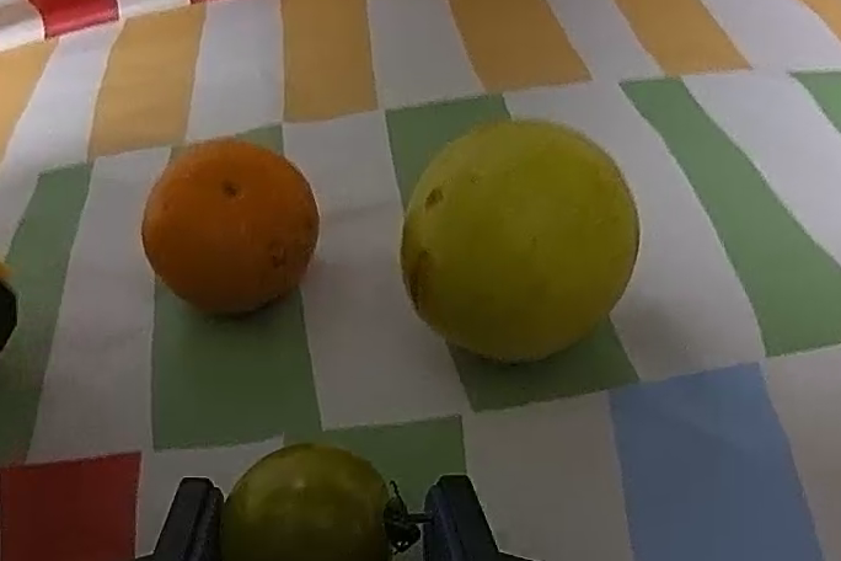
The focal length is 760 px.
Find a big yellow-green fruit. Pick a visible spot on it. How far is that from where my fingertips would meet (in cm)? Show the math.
Where the fingertips would meet: pixel (329, 503), depth ≈ 12.9 cm
Big yellow-green fruit: pixel (520, 233), depth ≈ 13.5 cm
Forward = object depth − fingertip depth = 13.5 − 12.9 = 0.6 cm
Right of the fingertips ≈ 3.5 cm
Down from the fingertips ≈ -4.8 cm
Straight-line distance = √(forward² + right² + down²) = √(0.6² + 3.5² + (-4.8)²) = 6.0 cm
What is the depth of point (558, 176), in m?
0.136
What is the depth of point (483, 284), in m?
0.139
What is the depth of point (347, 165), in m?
0.221
